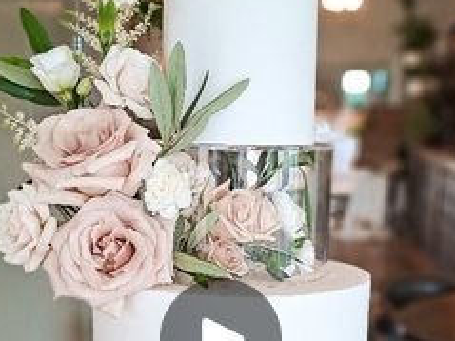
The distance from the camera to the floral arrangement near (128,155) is 96.4 centimetres.
